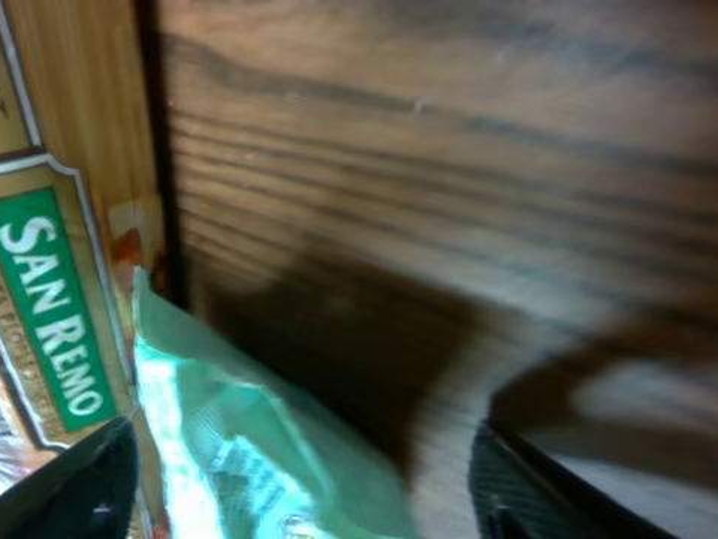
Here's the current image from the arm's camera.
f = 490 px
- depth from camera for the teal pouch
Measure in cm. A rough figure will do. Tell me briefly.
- 9 cm, roughly.
